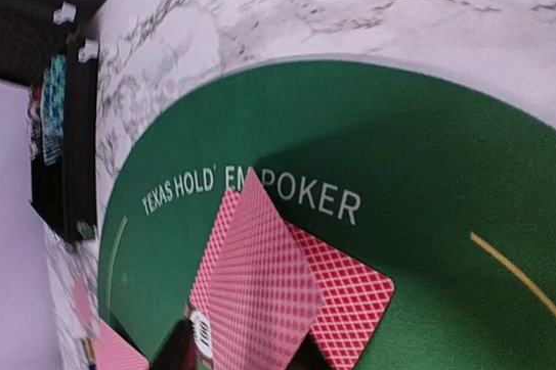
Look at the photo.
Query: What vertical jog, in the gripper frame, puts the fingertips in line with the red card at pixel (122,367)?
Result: down: 0.207 m
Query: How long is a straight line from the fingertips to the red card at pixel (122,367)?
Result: 0.252 m
